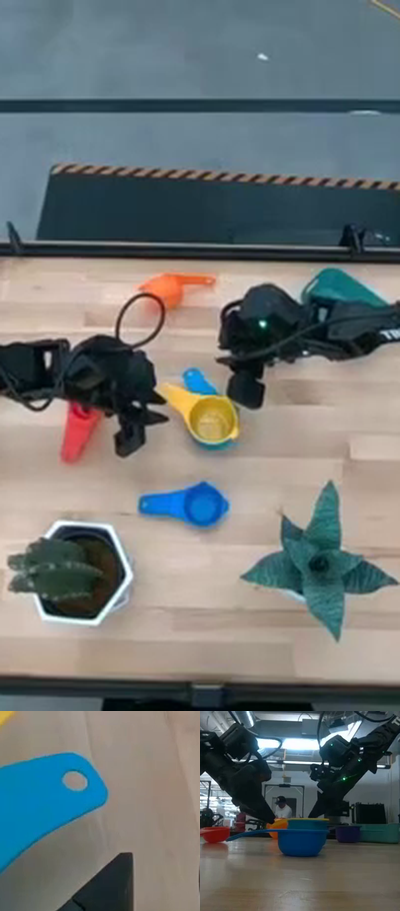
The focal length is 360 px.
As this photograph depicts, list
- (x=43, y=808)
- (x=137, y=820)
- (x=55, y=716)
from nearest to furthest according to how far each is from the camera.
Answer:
1. (x=43, y=808)
2. (x=137, y=820)
3. (x=55, y=716)

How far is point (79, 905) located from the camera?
7.1 cm

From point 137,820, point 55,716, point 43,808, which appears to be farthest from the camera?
point 55,716

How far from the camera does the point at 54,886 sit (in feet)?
0.56

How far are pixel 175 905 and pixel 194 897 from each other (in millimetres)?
10

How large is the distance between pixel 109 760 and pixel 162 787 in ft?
0.11

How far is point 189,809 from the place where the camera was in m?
0.18

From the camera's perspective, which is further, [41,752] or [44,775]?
[41,752]

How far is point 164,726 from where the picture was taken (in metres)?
0.20

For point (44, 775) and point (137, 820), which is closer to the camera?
point (44, 775)

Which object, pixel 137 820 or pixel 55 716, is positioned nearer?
pixel 137 820

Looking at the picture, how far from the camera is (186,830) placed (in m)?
0.18

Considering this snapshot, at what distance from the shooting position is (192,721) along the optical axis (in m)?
0.20

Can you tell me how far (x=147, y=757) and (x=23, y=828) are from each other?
9.1 centimetres

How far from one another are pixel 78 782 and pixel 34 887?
55mm

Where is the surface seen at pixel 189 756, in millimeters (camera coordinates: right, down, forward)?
(50, -31, 195)

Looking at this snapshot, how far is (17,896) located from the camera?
16.9 cm

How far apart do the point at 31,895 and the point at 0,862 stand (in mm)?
51

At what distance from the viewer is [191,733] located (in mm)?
200

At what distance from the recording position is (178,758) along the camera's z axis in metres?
0.19

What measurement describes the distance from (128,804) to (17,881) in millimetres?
67

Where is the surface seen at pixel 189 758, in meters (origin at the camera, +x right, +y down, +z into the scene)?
(0.050, -0.029, 0.194)

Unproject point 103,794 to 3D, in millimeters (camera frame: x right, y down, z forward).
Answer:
(2, -7, 146)
